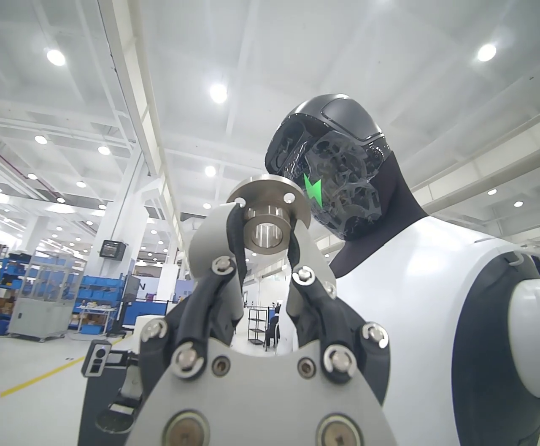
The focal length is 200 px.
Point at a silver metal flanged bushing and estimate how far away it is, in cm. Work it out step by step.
Pixel: (272, 200)
Opposite edges: (245, 222), (305, 198)
Span in the image = √((305 − 245)² + (222 − 198)²) = 65 px
True span ≈ 3.9 cm
Distance = focal length × true span ÷ span in the image = 200 × 3.9 ÷ 65 = 12.0 cm
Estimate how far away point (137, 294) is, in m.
6.00
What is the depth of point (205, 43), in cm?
323.2
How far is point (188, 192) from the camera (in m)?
6.68
